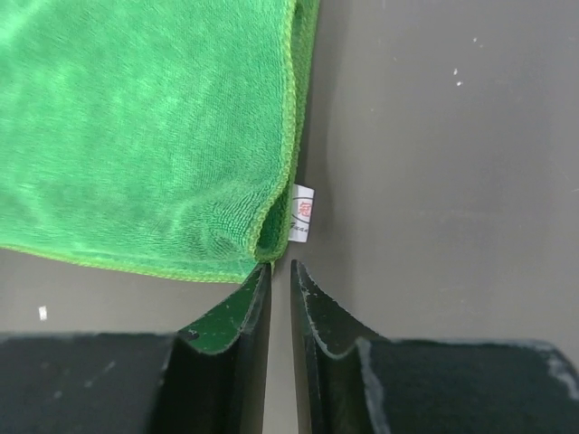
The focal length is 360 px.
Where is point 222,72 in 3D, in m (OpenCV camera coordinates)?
(-0.032, -0.069, 0.166)

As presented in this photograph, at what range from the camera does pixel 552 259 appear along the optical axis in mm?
144

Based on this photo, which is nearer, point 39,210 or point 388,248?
point 388,248

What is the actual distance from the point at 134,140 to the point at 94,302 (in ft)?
0.296

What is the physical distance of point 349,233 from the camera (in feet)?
0.529

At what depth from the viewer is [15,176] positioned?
19.1 centimetres

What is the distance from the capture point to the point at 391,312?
0.158 m

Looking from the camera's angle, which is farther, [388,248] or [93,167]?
[93,167]

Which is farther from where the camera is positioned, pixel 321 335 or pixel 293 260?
pixel 293 260

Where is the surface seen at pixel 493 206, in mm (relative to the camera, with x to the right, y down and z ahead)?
(86, -6, 148)

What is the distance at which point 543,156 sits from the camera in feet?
0.472

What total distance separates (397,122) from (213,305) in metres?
0.122

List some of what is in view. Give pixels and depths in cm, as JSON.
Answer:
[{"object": "white label", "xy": [303, 221], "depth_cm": 16.5}]

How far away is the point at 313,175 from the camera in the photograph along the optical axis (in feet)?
0.539

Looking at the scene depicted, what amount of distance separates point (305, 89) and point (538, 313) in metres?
0.138

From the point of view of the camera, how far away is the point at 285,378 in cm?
16.9

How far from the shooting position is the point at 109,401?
0.030 metres
